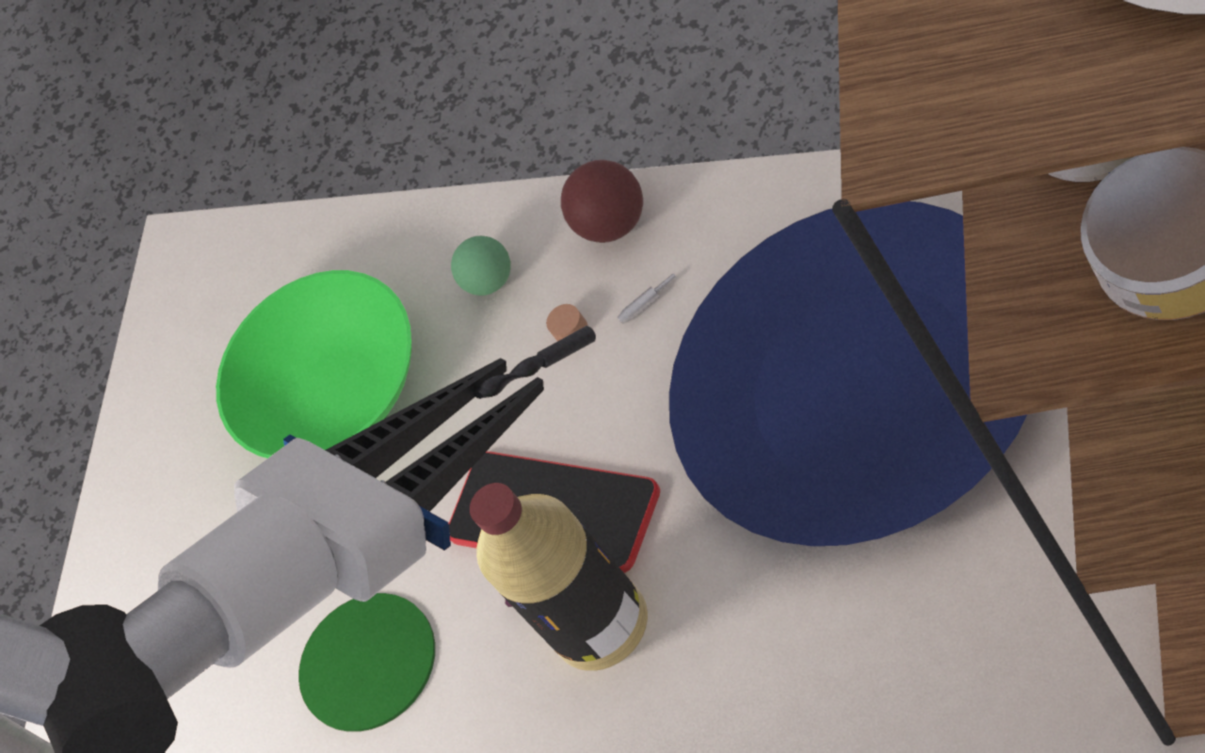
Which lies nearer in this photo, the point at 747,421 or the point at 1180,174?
the point at 1180,174

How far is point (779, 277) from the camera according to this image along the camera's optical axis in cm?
223.6

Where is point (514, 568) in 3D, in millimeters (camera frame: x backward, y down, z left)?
(-2049, 120, 55)

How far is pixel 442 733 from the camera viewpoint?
2.177 m

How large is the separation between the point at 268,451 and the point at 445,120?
121.4 cm

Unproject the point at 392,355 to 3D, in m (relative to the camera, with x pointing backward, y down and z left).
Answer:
(-2.338, -0.015, 0.151)

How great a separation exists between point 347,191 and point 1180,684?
1.668 metres

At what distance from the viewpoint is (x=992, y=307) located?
1.671 metres

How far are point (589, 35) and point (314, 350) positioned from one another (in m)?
1.154

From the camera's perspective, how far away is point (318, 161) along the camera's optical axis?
351.9 cm

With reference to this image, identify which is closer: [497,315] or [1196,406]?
[1196,406]

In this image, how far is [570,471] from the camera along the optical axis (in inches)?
87.83

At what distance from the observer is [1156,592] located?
2.020 m

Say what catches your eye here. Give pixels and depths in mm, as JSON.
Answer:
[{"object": "bowl", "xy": [314, 362], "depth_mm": 2369}, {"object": "ball", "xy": [480, 265], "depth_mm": 2310}]

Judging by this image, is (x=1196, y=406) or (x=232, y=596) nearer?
(x=232, y=596)

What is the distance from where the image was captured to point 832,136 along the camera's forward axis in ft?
10.727

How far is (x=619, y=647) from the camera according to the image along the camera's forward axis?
214.0cm

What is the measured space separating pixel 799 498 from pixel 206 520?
0.458 metres
